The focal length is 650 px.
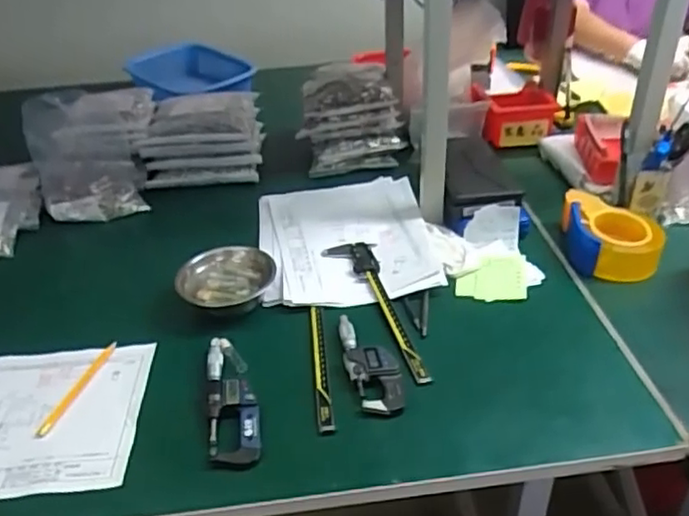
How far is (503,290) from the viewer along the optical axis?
833mm

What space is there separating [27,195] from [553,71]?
0.92m

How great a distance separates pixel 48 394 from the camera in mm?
727

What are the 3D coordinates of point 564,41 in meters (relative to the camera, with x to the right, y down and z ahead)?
(0.380, -0.375, 1.124)

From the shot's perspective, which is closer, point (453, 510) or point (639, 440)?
point (639, 440)

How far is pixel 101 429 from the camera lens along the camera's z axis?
68.5cm

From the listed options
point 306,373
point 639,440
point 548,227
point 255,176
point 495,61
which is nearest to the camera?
point 639,440

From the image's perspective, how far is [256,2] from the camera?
1021 millimetres

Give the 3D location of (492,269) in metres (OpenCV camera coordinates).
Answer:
(0.197, 0.015, 0.869)

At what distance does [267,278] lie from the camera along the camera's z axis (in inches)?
33.36

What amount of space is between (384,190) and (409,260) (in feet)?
0.68

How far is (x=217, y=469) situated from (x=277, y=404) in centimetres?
10.0

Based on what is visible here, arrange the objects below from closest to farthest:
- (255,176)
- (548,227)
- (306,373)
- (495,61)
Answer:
(306,373)
(548,227)
(255,176)
(495,61)

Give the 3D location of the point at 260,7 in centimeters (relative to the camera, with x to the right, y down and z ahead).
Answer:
(-13.5, -39.9, 103.7)

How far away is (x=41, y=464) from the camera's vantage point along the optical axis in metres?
0.65

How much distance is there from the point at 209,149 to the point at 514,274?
0.50m

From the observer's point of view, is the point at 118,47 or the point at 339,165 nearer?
the point at 339,165

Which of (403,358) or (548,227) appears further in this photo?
(548,227)

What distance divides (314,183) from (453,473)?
0.57m

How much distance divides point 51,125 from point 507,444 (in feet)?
2.48

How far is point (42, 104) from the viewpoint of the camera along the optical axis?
0.92m

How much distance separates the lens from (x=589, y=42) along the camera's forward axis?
4.618 ft

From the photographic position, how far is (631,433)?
63.8cm
